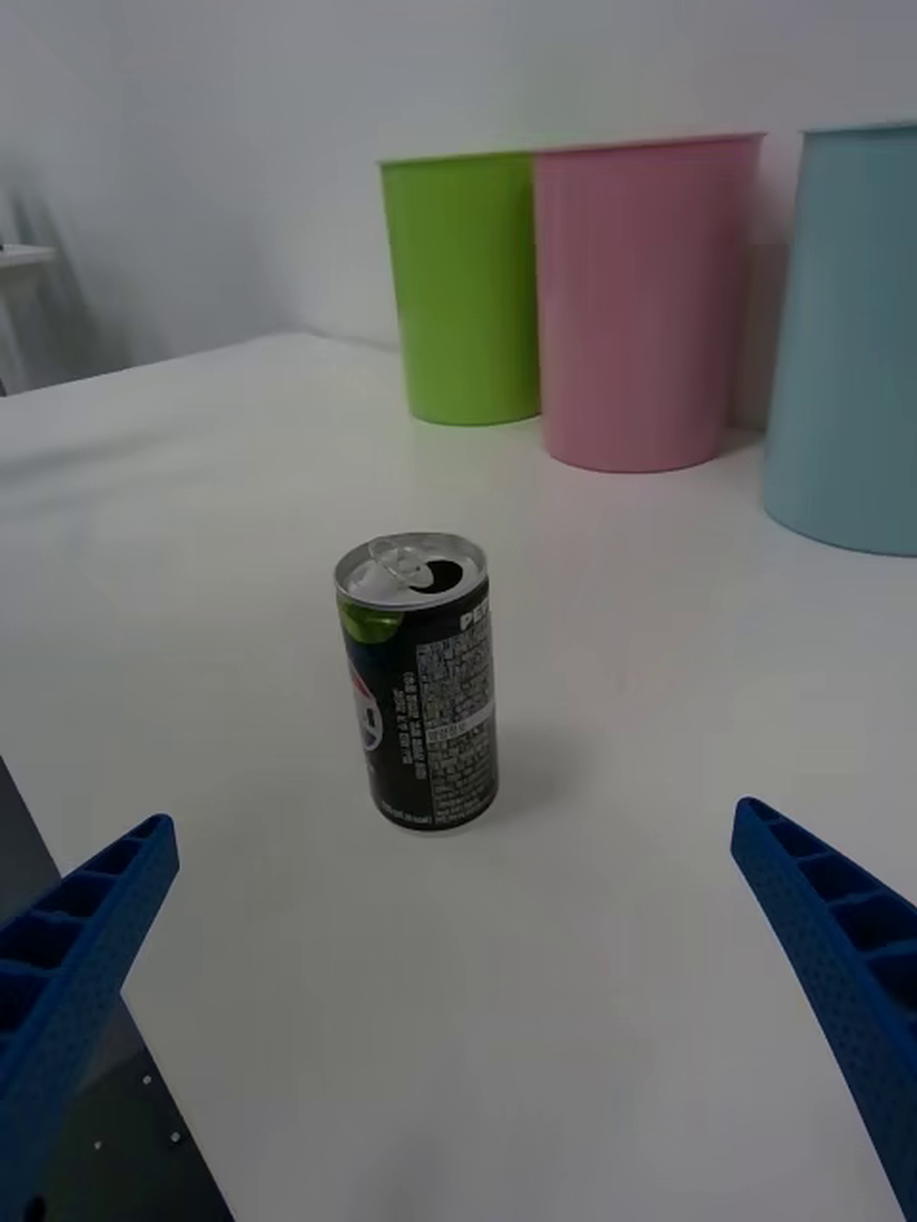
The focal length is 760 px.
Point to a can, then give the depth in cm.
(x=423, y=682), 24.9 centimeters

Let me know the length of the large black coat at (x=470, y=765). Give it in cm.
no large black coat in view

